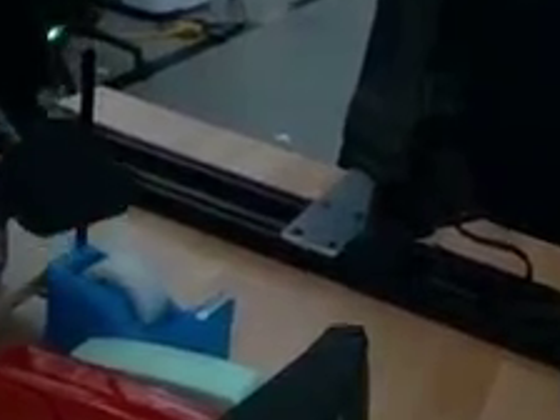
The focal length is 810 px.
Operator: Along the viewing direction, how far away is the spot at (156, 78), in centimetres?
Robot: Approximately 286.6 centimetres.
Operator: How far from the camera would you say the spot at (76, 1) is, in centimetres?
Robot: Somewhere near 36.2 centimetres.
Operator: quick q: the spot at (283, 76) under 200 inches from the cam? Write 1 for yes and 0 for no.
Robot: 1
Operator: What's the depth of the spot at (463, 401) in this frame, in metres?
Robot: 0.532 metres from the camera.
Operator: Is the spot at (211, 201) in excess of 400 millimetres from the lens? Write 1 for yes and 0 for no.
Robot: 1
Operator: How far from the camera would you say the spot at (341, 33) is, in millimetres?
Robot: Its depth is about 3655 millimetres.
